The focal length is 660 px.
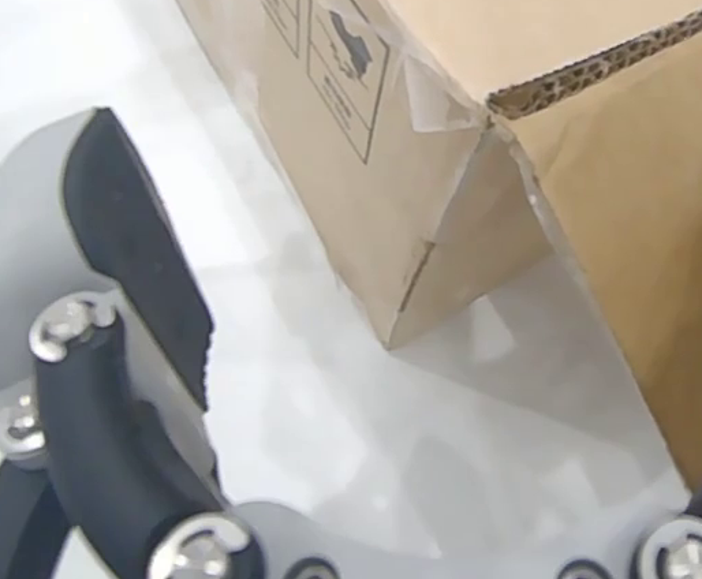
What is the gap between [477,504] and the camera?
0.809 feet

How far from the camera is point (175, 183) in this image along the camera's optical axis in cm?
27.7

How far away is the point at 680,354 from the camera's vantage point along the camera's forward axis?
114mm

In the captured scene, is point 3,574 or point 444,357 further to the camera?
point 444,357

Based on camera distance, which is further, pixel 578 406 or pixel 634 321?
pixel 578 406

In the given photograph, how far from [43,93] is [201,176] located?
0.265ft

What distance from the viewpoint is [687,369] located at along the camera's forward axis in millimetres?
115

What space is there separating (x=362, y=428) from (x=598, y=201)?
0.526 ft

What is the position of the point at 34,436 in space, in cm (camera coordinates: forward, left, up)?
(9.3, 3.9, -1.8)

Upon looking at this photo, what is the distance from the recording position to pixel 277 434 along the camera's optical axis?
9.83 inches

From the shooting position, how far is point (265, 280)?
26.6 centimetres

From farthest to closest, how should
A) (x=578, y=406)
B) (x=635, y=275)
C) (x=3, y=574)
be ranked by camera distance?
(x=578, y=406)
(x=635, y=275)
(x=3, y=574)

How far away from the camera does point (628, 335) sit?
0.111 m

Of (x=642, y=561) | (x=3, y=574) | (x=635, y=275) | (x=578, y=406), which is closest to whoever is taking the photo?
(x=642, y=561)

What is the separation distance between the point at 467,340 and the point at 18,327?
7.56 inches

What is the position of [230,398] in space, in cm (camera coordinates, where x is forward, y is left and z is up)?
(25.3, 4.2, -3.7)

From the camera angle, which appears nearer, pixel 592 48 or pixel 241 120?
pixel 592 48

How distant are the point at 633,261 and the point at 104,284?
0.275ft

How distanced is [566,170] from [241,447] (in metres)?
0.174

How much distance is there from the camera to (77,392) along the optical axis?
84mm

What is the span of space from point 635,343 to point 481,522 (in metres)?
0.150

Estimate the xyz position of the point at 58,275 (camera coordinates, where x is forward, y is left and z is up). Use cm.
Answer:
(9.3, 3.8, 0.2)

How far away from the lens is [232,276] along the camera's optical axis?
0.875 feet
